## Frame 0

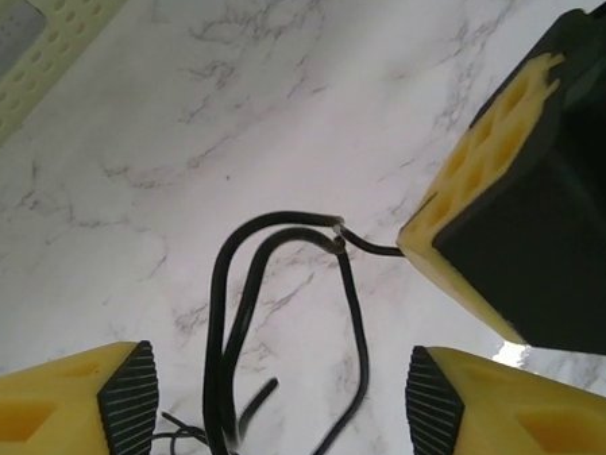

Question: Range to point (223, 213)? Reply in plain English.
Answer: Around 12.4 inches.

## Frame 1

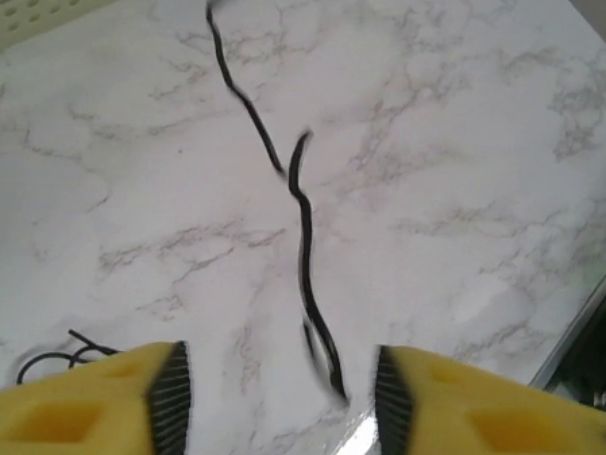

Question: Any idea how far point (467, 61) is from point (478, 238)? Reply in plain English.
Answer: 6.8 inches

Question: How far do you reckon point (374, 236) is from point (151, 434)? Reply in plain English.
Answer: It comes to 13.2 inches.

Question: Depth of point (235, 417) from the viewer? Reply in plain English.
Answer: Around 12.7 inches.

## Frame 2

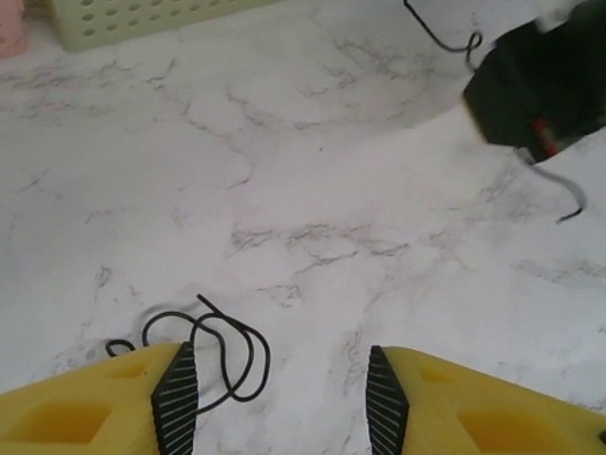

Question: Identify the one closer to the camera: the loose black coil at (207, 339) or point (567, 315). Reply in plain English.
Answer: It looks like the loose black coil at (207, 339) is nearer.

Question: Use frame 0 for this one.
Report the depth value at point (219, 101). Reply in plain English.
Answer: I'd say 12.6 inches.

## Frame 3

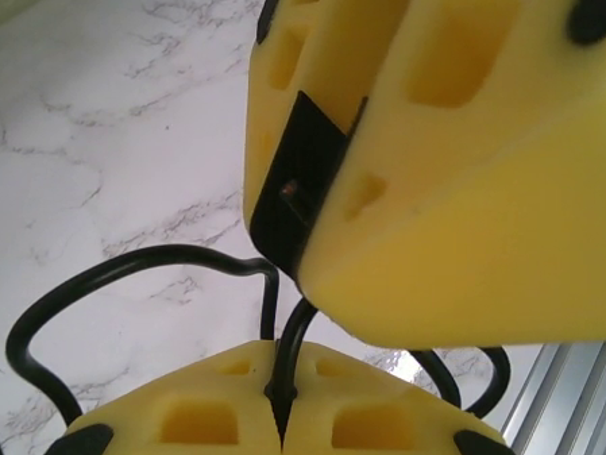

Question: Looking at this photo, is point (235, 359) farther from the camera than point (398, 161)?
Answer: yes

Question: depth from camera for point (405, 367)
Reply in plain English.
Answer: Around 13.6 inches.

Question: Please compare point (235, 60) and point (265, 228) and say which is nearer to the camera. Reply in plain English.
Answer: That's point (265, 228).

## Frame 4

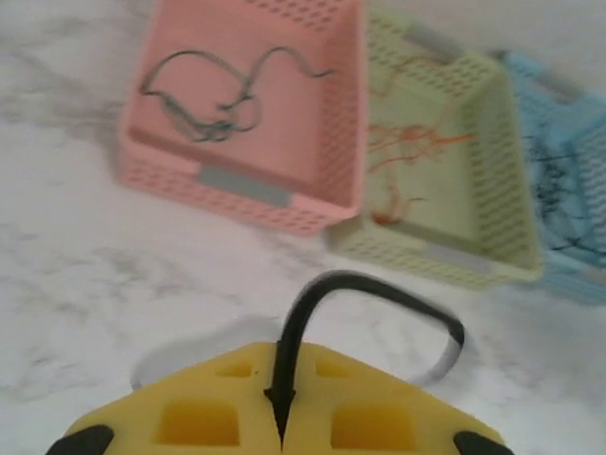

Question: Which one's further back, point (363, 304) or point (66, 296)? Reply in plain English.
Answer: The more distant is point (363, 304).

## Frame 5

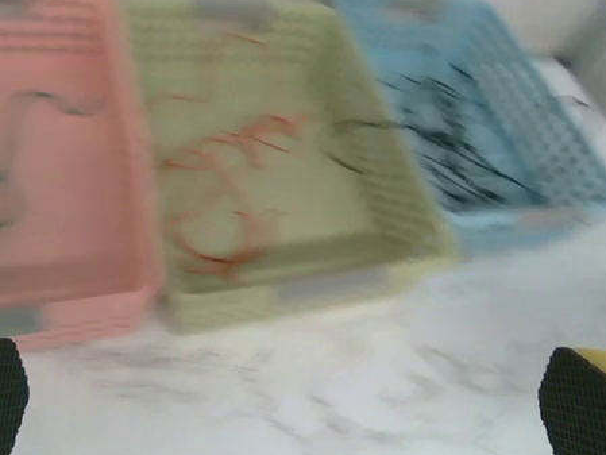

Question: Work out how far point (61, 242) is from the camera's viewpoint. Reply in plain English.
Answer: 15.1 inches, roughly.

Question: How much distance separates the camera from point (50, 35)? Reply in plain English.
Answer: Maybe 17.2 inches.

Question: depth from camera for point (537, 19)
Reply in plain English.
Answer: It's about 27.7 inches away.

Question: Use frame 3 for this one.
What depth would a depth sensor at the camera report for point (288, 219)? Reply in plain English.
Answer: Maybe 2.8 inches.

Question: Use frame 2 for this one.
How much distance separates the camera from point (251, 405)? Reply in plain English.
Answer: Point (251, 405) sits about 12.2 inches away.

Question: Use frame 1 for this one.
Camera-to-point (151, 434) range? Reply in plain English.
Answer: The camera is 2.8 inches from point (151, 434).

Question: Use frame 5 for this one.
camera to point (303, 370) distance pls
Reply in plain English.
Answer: Around 15.5 inches.

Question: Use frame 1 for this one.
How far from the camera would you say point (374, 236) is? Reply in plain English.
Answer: 15.7 inches.

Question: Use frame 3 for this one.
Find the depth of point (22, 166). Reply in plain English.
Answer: About 12.0 inches from the camera.

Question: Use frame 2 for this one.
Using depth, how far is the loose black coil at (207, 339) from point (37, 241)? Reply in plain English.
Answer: About 4.5 inches.

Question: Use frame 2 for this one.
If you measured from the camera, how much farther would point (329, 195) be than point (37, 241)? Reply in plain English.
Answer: 2.7 inches more distance.

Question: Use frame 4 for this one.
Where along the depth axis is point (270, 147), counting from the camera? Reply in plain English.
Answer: It's about 21.4 inches away.

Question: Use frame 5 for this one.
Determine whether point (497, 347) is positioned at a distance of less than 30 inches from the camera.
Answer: yes

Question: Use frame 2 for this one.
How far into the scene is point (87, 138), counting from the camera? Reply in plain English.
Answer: Roughly 12.8 inches from the viewpoint.

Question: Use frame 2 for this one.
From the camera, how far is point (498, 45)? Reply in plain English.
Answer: It's 10.3 inches away.

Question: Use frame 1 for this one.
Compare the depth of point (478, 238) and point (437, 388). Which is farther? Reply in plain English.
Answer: I think point (478, 238).

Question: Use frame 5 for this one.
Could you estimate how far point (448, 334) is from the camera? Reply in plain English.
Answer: Maybe 17.6 inches.

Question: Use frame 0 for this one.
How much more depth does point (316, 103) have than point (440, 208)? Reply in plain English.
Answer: 7.7 inches more distance.

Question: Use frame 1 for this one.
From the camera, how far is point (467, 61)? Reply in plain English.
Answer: 19.4 inches.

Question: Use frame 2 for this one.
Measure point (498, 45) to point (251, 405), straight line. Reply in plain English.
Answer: Best guess: 9.4 inches.

